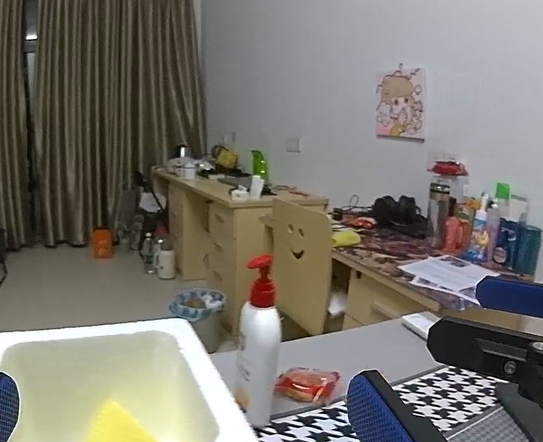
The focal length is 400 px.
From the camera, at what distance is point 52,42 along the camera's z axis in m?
3.019

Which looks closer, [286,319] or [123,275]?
[286,319]

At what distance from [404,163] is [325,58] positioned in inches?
31.71

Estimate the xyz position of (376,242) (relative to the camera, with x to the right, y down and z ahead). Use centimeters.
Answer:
(35.4, 6.4, 130.7)

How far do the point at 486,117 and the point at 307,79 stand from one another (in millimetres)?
1224

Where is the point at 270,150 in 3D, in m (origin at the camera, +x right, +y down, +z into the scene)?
(0.001, -0.487, 2.737)

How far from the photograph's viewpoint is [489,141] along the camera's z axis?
1277mm

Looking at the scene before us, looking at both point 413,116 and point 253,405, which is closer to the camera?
point 253,405

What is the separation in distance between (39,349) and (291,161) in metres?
2.313

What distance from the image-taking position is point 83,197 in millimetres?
3430

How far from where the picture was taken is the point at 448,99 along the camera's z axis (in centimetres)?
141.8

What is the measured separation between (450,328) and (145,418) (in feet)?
0.938

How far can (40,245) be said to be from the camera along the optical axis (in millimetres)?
3393

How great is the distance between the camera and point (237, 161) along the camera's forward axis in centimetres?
318.3

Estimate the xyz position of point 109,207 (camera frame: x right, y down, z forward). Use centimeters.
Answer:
(-153.5, -14.9, 359.4)

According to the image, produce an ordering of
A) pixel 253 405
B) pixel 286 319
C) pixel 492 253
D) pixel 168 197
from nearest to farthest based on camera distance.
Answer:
pixel 253 405, pixel 492 253, pixel 286 319, pixel 168 197

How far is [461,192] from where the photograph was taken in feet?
4.483

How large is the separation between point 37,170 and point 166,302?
195.4cm

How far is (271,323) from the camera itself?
402 mm

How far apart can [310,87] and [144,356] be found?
85.46 inches

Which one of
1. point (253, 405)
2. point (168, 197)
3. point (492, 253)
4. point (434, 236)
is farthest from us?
point (168, 197)

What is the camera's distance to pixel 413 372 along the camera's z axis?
0.559 meters

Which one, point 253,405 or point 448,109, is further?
point 448,109
